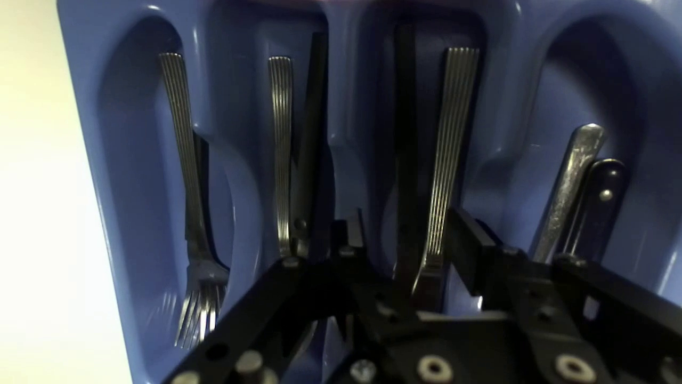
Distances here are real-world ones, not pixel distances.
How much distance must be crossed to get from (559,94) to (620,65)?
0.03 meters

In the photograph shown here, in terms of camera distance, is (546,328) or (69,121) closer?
(546,328)

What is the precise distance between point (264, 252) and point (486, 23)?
7.00 inches

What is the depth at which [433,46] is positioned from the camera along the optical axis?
0.18 metres

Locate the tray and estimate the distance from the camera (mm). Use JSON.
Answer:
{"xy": [341, 90], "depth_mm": 160}

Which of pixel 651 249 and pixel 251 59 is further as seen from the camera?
pixel 251 59

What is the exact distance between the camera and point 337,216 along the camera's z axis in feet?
0.70

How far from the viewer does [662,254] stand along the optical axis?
0.485ft

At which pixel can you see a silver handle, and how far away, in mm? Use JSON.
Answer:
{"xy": [451, 134], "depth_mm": 188}

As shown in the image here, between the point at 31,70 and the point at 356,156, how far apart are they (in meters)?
0.24

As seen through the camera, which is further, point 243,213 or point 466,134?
point 243,213

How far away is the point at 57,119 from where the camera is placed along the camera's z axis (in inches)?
10.07

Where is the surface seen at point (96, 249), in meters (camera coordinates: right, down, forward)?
(-0.189, 0.046, 0.289)

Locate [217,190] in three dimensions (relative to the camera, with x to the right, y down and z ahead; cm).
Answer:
(-7.6, -0.1, 23.5)

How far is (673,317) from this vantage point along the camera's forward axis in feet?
0.30

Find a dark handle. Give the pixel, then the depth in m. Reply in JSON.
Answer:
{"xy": [406, 134], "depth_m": 0.189}

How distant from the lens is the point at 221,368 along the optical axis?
3.09 inches

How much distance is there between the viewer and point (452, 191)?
7.77 inches

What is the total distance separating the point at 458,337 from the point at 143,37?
0.629 ft

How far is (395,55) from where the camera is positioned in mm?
180
